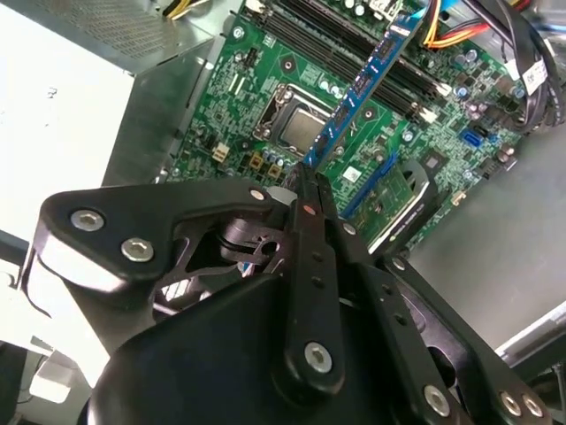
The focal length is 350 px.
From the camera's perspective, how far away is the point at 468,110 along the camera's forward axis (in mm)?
274

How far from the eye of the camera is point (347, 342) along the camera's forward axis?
8.3 cm

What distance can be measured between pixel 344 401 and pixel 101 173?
14.9 centimetres

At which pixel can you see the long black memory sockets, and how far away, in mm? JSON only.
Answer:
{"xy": [340, 40], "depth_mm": 252}

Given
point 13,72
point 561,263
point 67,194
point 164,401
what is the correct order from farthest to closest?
point 561,263 → point 13,72 → point 67,194 → point 164,401

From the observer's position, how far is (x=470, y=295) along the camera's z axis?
0.876 ft

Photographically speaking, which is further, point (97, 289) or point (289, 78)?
point (289, 78)

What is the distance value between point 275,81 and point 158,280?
9.22 inches

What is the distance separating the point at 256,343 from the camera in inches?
2.76

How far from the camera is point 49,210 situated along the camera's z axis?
7.1 cm

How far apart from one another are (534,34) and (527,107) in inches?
1.80

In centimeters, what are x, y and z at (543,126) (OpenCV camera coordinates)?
(19.3, -6.2, 25.6)

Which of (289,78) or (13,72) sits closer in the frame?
(13,72)

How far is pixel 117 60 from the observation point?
14.4cm

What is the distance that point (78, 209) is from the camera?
0.075 metres

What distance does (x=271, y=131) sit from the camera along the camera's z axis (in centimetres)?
29.2

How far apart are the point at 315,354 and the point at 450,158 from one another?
0.280m

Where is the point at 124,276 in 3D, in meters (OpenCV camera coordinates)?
(-0.030, 0.013, 0.067)
